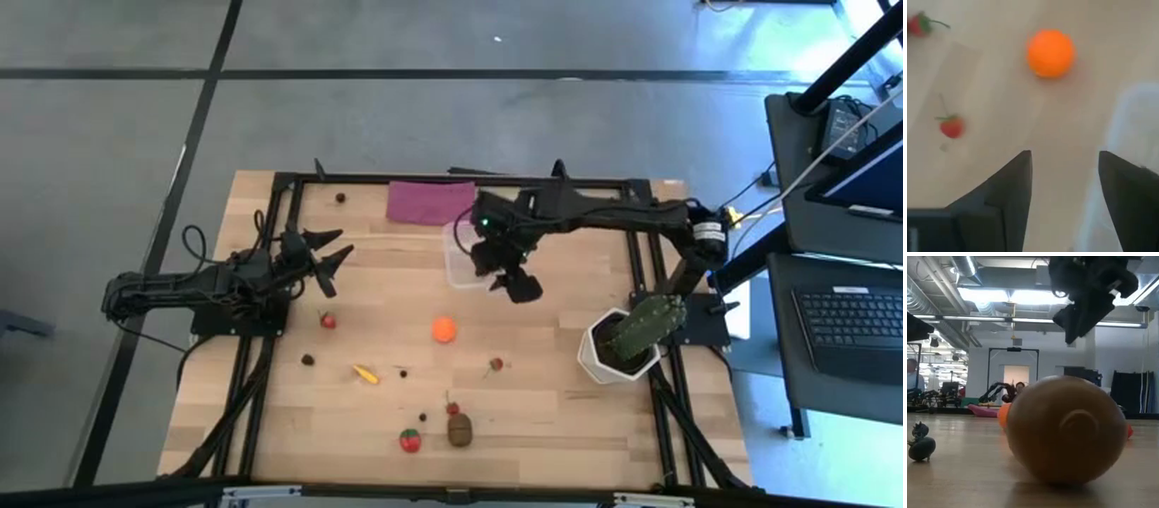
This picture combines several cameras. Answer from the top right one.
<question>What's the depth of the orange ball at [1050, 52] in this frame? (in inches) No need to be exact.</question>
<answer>about 9 in</answer>
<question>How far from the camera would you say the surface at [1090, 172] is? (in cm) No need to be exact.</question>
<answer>about 25 cm</answer>
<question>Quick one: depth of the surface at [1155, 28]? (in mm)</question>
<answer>about 249 mm</answer>
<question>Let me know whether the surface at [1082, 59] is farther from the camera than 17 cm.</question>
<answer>yes</answer>
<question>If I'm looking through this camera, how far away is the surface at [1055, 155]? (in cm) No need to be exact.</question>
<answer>about 26 cm</answer>
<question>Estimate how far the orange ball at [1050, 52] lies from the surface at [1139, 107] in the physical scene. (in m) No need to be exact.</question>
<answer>about 0.11 m</answer>
